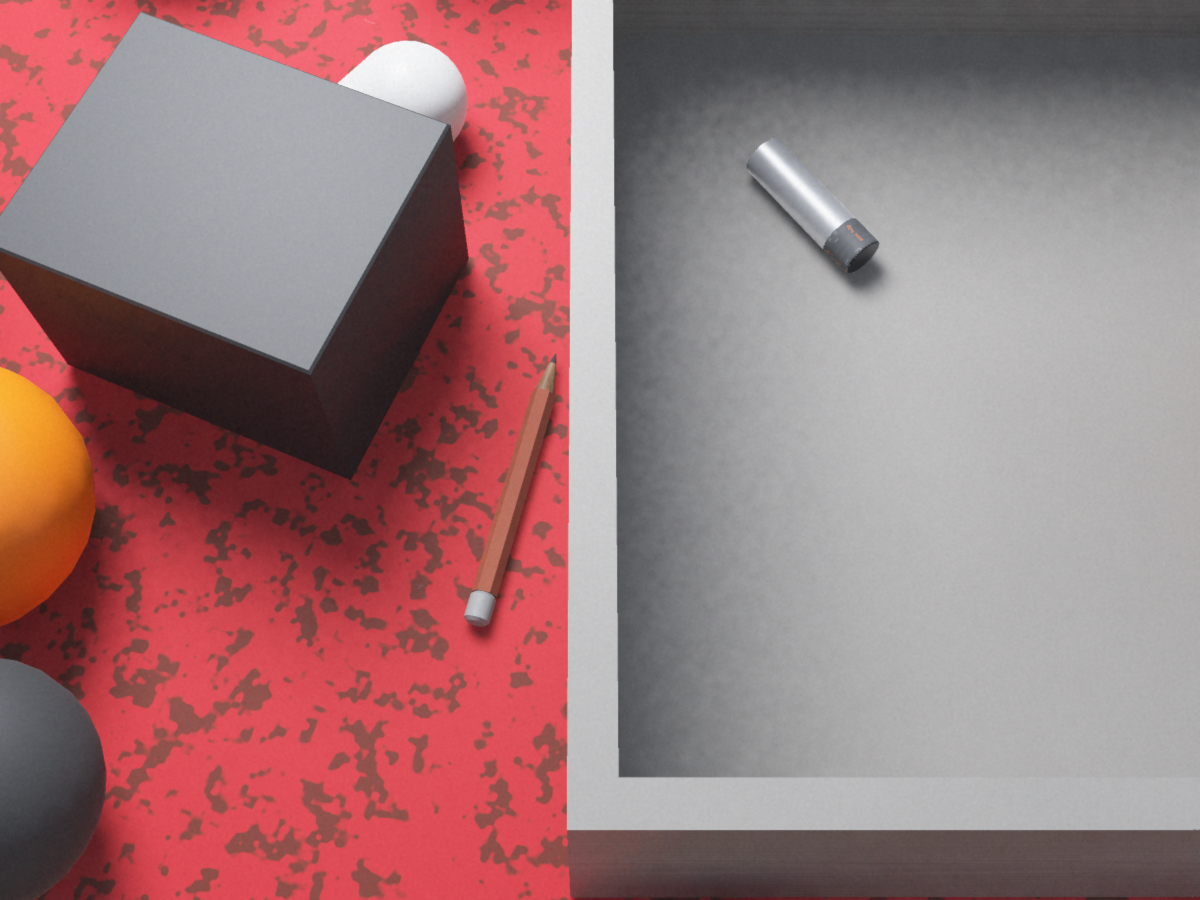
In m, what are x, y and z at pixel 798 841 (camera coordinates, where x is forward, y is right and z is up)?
(0.301, 0.041, -0.081)

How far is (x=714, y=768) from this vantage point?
0.407m

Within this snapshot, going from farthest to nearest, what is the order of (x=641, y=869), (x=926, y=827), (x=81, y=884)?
(x=81, y=884) → (x=641, y=869) → (x=926, y=827)

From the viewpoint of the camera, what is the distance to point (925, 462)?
445 mm

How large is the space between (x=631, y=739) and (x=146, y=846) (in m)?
0.137

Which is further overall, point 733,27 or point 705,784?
point 733,27

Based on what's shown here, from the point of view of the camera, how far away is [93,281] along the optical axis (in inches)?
15.14

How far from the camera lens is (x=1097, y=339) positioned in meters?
0.462

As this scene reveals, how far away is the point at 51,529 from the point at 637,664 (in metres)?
0.165

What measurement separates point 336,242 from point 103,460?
0.375 feet

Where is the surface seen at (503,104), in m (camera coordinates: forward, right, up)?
(0.499, -0.033, 0.119)

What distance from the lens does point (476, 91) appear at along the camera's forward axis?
0.501m

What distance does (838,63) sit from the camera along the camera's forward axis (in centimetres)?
50.4

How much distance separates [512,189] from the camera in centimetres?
48.5

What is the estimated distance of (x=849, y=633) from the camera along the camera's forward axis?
1.388 ft

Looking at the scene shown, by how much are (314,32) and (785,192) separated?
0.580ft

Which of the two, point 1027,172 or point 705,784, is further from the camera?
point 1027,172
